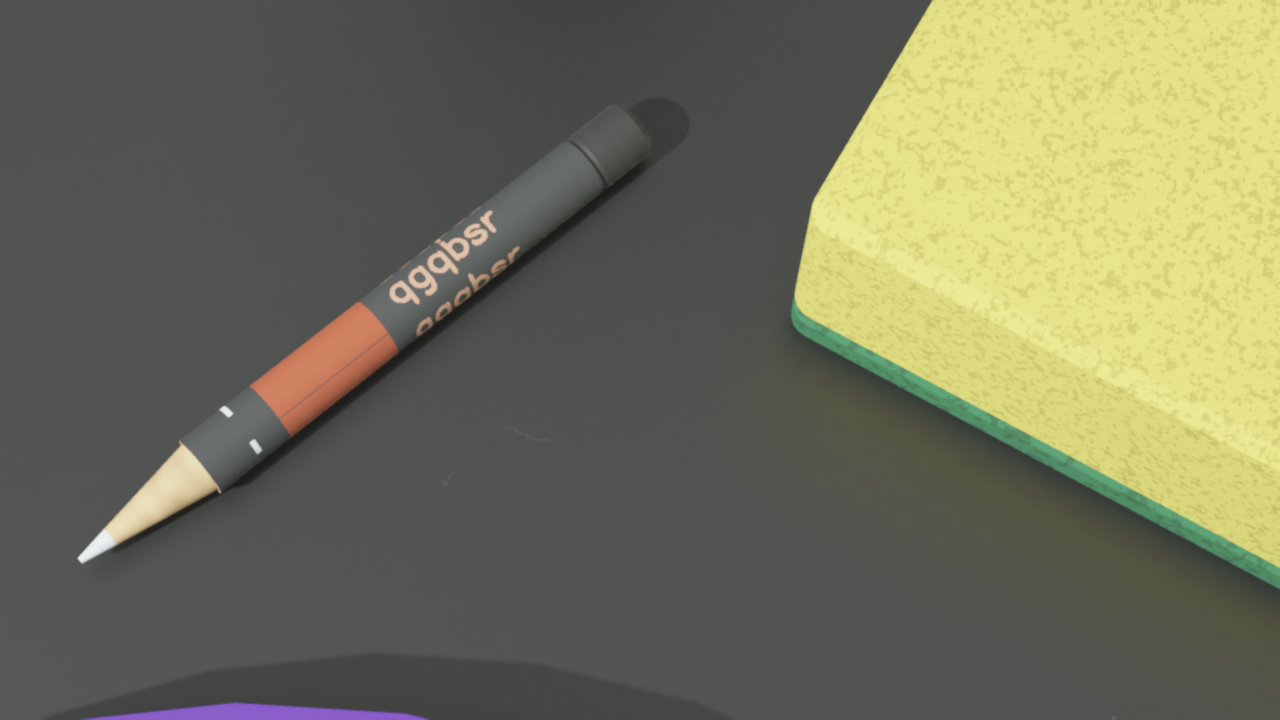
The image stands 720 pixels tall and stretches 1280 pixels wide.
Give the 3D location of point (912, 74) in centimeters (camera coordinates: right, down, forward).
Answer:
(3.4, -3.5, 31.0)

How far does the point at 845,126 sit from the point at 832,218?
49 millimetres

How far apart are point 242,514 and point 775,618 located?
7.1 centimetres

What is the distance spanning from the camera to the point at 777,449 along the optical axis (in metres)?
0.333

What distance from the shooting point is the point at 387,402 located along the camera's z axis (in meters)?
0.334

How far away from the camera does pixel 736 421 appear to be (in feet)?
1.096

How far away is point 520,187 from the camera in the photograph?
13.24 inches

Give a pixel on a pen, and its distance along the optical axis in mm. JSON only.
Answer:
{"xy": [385, 321], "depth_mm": 329}

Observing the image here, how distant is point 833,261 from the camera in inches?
12.22

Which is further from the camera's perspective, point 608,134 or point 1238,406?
point 608,134

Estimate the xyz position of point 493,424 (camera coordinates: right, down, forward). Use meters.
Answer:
(-0.020, 0.009, 0.333)

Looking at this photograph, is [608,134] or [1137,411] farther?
[608,134]

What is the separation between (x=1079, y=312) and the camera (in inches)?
11.78

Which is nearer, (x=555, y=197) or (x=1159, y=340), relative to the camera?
(x=1159, y=340)

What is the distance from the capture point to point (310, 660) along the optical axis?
32.2 cm

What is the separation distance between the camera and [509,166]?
34.6cm
